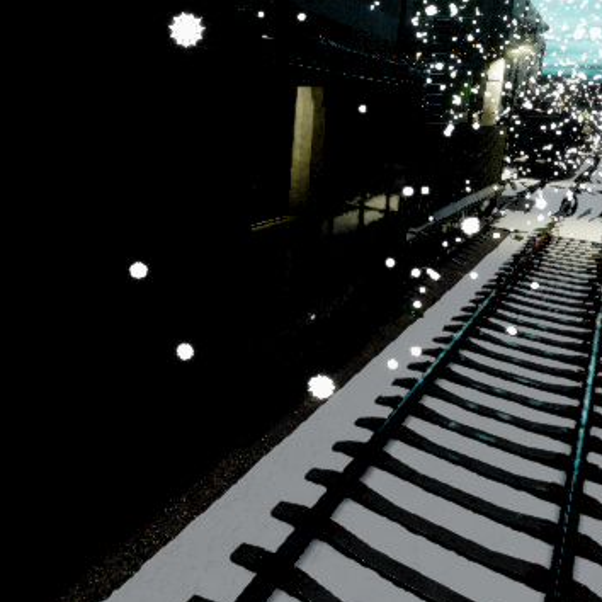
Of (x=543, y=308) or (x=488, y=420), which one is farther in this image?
(x=543, y=308)

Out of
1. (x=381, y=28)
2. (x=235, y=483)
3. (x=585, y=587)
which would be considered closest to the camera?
(x=585, y=587)

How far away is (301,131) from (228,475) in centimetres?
869

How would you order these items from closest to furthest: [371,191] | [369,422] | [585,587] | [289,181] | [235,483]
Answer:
[585,587] < [235,483] < [369,422] < [371,191] < [289,181]

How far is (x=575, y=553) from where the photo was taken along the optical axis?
6526mm

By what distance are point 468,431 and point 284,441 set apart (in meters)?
2.57

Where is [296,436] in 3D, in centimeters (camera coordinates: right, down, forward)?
(-13, 179, 800)

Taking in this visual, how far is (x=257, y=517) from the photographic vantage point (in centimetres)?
629

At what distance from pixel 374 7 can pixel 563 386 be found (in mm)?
17093

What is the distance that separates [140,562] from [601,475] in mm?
5616

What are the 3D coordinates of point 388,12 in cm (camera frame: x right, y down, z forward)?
(369, -1226, 2236)

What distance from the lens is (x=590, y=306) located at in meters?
14.4

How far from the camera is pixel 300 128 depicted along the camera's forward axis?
1296 centimetres

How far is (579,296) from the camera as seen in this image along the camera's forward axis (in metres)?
15.3

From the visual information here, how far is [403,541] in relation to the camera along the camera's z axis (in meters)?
6.32

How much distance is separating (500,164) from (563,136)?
2347 cm

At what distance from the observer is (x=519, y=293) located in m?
15.0

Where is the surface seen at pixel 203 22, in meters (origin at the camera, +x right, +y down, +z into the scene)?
(-2.35, -6.81, 12.25)

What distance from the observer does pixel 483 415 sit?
9006 mm

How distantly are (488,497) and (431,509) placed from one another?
80 cm

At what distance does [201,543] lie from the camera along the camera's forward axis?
5.90 meters

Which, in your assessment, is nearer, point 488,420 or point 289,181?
point 488,420
